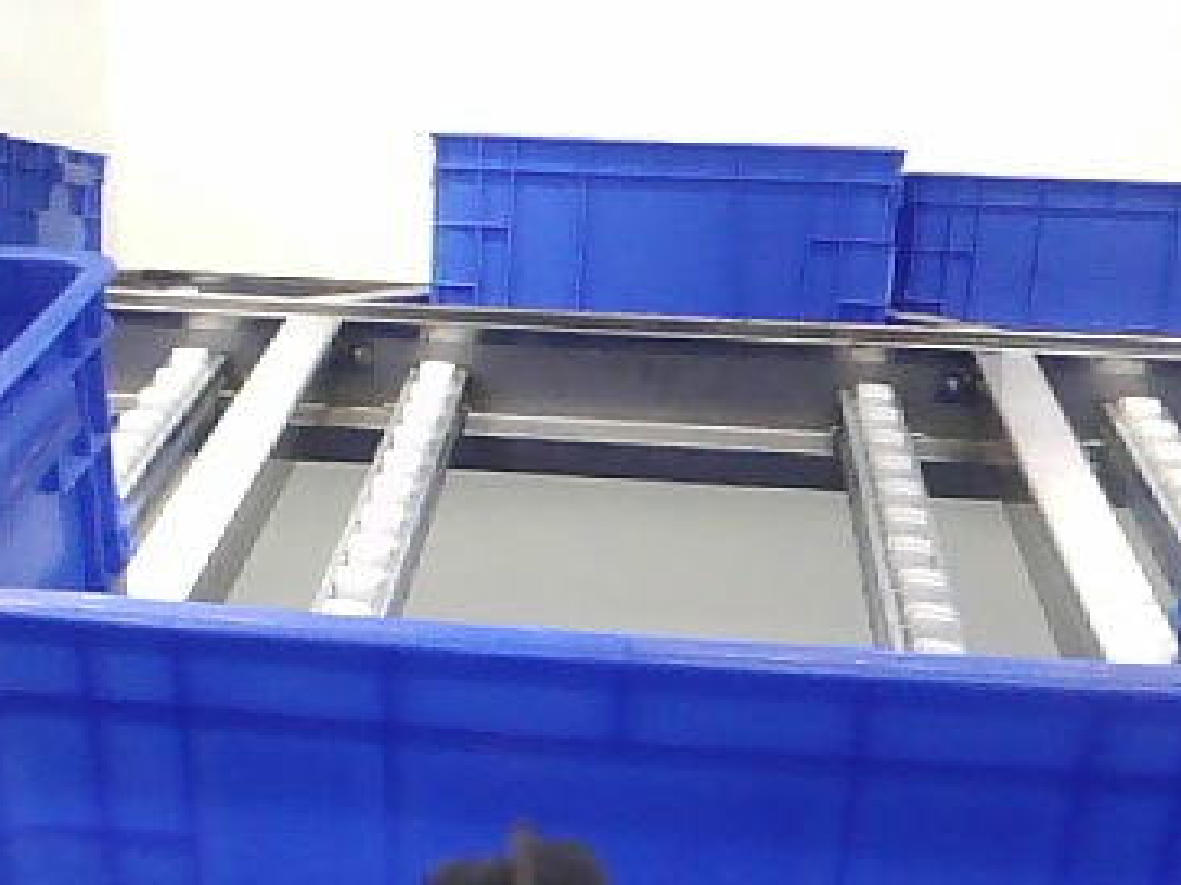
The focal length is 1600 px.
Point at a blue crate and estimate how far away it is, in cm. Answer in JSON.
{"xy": [544, 222], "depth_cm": 149.7}
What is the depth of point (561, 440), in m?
1.15
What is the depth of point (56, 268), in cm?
78.1
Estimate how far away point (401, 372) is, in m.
1.16
